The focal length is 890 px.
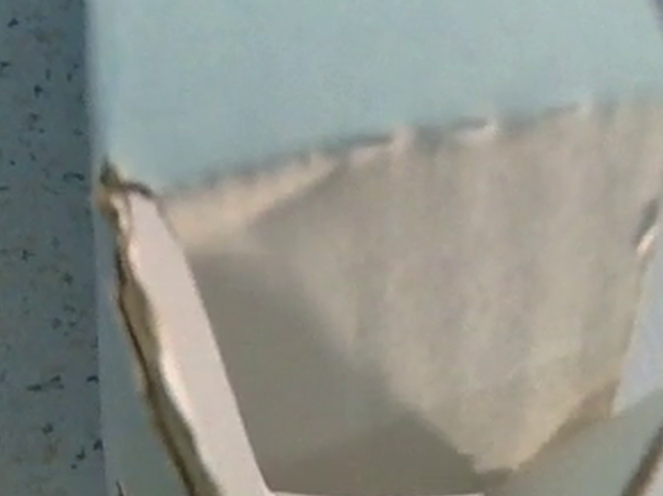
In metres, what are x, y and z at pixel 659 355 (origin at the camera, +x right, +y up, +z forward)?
(0.071, -0.024, 0.201)

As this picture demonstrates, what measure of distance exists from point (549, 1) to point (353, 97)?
1.2 centimetres

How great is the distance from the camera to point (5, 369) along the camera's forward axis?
0.17 m

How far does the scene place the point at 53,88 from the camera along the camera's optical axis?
0.21m

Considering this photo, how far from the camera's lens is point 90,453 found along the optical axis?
0.535 feet

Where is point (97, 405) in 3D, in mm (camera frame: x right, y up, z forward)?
(-46, -31, 168)

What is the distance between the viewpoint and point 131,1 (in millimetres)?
50

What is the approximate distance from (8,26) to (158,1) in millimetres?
186

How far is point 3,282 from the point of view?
179 mm

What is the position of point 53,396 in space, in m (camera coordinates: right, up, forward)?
(-0.054, -0.029, 0.168)

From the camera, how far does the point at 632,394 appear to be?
194 millimetres

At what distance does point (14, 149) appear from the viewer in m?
0.20

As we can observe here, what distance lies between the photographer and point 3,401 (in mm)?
165

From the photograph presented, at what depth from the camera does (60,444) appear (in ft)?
0.53
